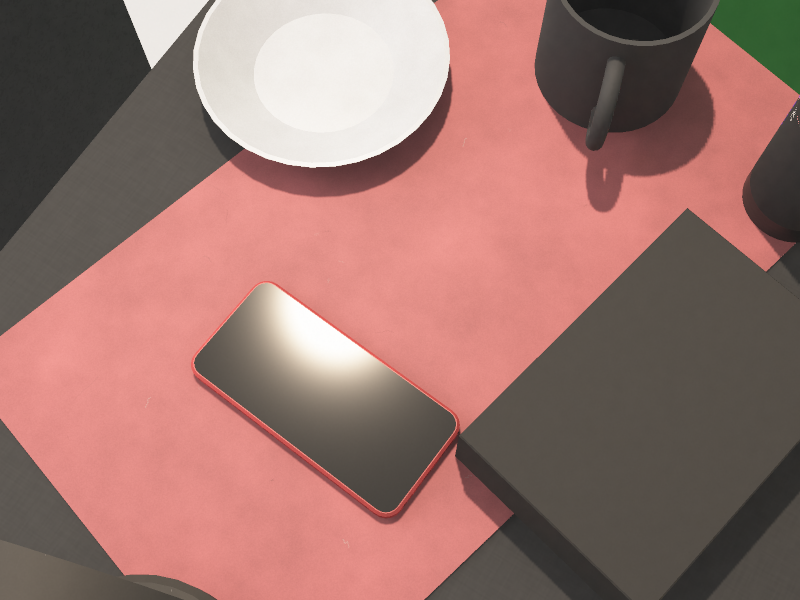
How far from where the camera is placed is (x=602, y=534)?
18.82 inches

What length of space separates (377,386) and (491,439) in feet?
0.257

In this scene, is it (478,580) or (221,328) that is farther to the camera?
(221,328)

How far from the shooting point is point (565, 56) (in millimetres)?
567

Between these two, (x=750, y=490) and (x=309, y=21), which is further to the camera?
(x=309, y=21)

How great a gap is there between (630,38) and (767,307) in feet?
0.673

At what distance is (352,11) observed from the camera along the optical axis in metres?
0.637

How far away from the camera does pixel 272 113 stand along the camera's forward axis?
2.008 feet

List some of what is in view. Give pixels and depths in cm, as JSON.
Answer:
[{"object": "phone", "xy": [326, 398], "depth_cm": 54.2}, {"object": "mug", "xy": [615, 61], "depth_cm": 53.8}]

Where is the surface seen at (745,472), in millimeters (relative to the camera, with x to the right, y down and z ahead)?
(167, 83, 488)

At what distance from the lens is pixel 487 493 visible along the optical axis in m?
0.531

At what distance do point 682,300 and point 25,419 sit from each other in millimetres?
355

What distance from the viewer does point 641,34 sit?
0.631 meters

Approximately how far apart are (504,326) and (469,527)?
11.3 centimetres

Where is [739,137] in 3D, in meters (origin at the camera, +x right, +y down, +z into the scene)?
(0.204, -0.098, 0.608)

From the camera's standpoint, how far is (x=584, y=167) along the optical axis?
602 millimetres

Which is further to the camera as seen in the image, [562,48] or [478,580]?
[562,48]

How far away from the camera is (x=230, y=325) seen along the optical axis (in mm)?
558
